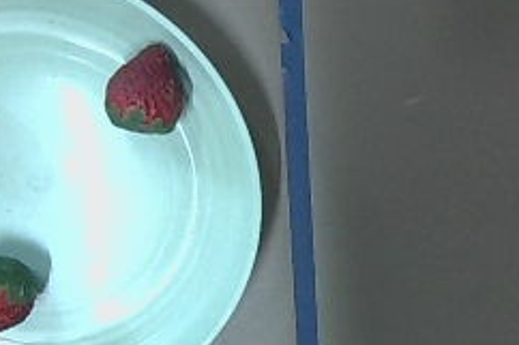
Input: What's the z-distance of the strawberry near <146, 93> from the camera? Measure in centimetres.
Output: 39.2 cm
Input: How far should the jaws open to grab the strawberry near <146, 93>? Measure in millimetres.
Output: 31 mm
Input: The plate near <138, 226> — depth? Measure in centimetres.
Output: 43.3 cm
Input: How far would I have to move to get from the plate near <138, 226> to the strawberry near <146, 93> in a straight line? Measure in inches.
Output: 2.7 in
